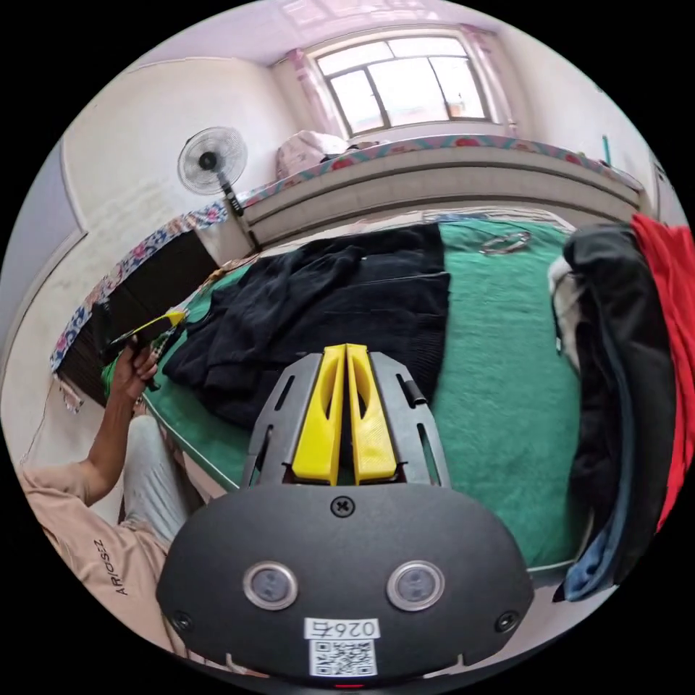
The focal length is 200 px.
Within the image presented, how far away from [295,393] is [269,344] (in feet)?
0.929

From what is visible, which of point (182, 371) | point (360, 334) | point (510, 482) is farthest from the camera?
point (182, 371)

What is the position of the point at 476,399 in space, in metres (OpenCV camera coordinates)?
(0.137, 0.051, 0.192)

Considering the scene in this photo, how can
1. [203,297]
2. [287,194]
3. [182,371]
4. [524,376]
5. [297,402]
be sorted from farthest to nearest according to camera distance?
1. [287,194]
2. [203,297]
3. [182,371]
4. [524,376]
5. [297,402]

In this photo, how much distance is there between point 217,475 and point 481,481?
1.063ft

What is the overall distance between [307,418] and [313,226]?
64.48 inches

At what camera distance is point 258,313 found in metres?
0.399

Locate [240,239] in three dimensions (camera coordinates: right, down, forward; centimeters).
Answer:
(-94.3, -98.3, 146.1)

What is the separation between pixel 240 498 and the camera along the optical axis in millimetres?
44

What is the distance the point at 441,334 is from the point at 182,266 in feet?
5.115

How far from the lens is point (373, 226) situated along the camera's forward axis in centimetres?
63.9

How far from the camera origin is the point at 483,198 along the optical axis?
0.840 meters

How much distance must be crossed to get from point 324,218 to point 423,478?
5.291 feet

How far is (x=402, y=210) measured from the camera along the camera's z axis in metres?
1.098

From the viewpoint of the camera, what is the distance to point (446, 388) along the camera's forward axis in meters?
0.214

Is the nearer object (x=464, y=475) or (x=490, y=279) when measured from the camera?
(x=464, y=475)

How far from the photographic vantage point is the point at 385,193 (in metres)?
1.039

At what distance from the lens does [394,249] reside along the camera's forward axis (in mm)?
426

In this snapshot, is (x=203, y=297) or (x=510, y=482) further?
(x=203, y=297)

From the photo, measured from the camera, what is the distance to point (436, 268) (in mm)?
336

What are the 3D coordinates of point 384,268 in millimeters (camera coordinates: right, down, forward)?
(68, -164, 375)

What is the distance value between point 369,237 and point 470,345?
38.2 cm
